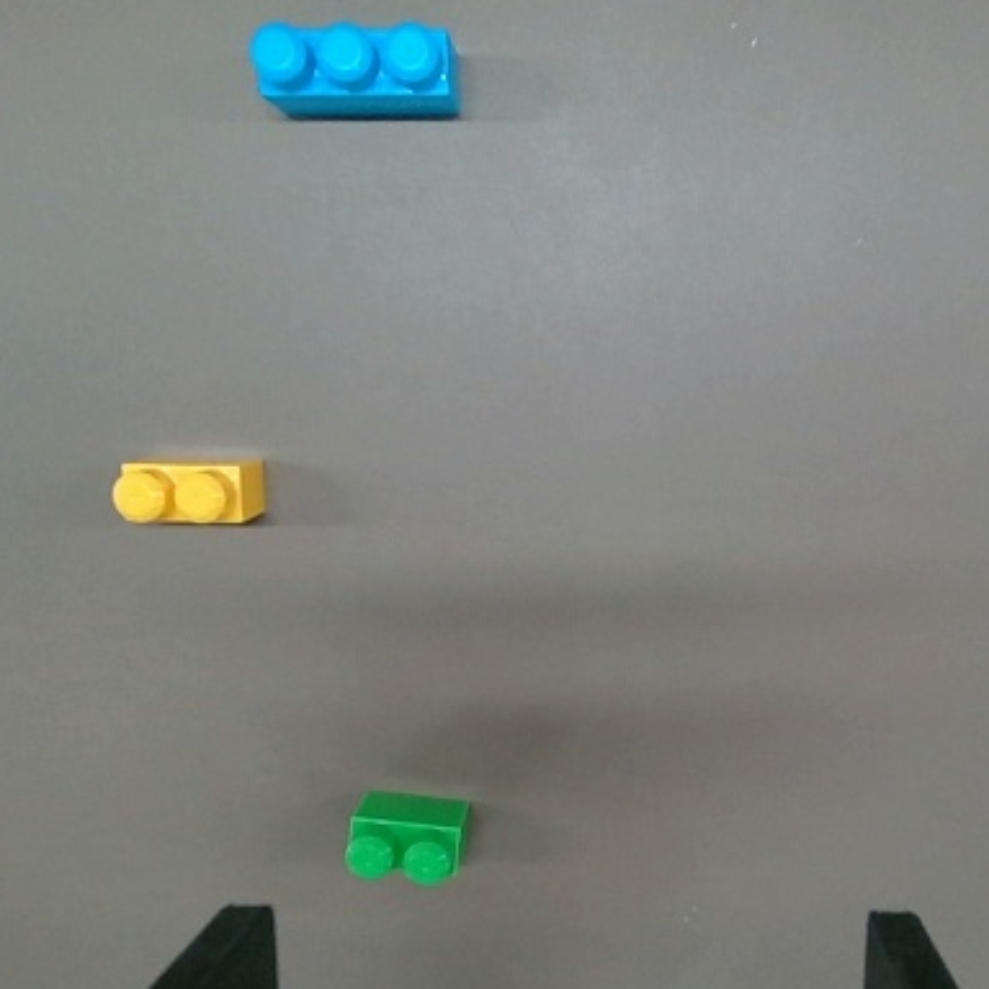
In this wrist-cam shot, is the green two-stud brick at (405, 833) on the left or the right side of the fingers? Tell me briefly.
Left.

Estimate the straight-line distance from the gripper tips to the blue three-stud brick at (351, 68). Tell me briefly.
About 450mm straight-line.

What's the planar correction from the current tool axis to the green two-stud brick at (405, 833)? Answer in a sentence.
Go 122mm to the left and 129mm down.

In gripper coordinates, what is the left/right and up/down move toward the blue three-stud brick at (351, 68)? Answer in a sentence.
It's 129mm to the left and 268mm up.

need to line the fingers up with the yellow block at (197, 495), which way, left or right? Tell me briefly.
The yellow block at (197, 495)? left.

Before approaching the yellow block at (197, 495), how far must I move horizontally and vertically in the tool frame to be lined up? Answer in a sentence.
The gripper should go 219mm to the left and 62mm up.

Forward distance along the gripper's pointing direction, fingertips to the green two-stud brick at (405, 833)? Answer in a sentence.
The green two-stud brick at (405, 833) is 387mm ahead.

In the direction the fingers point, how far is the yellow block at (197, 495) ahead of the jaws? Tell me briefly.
About 357mm, forward only.

